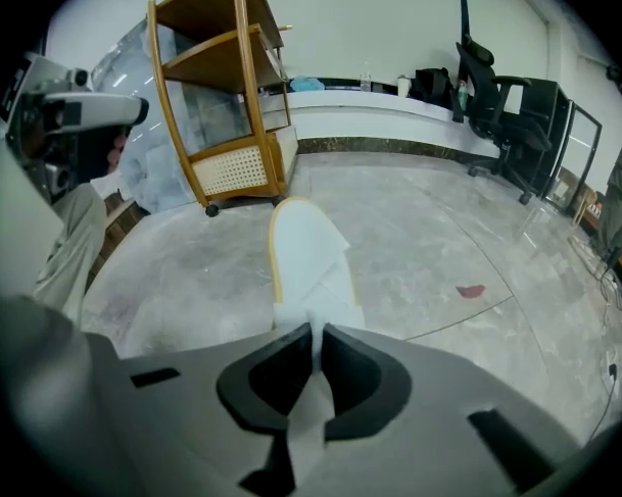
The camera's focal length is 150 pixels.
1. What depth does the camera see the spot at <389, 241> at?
I'd say 12.1 in.
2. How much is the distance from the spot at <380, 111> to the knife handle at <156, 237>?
No knife handle in view, so I can't say.
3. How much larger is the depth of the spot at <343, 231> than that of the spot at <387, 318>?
Roughly 5.7 in.
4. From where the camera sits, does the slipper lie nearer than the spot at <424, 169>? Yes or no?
Yes.
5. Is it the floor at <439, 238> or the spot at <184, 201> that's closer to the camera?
The floor at <439, 238> is nearer.
